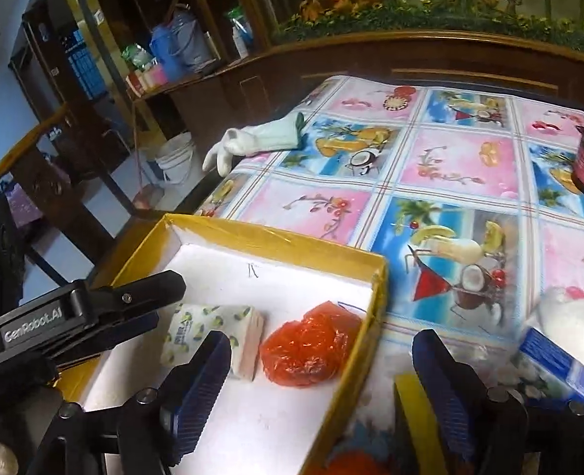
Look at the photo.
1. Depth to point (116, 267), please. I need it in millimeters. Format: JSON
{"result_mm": 862}
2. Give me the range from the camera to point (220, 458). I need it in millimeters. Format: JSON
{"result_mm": 164}
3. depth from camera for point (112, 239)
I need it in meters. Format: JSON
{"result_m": 0.95}
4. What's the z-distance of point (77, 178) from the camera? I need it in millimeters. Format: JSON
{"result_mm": 3367}
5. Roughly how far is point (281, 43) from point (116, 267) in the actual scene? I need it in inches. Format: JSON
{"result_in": 46}
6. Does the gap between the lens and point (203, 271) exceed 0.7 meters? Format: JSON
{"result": false}
